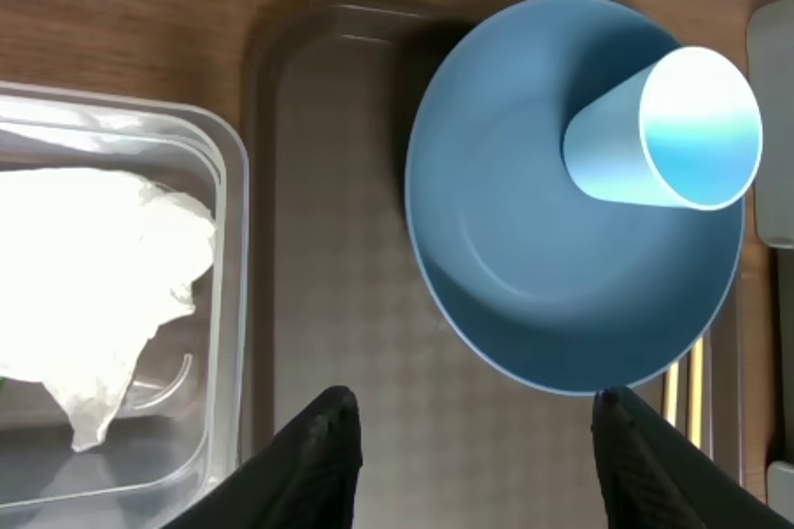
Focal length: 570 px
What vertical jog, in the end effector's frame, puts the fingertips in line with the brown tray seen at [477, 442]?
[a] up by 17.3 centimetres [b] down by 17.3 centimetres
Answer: [b]
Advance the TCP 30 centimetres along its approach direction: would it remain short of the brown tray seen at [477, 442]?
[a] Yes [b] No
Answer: [b]
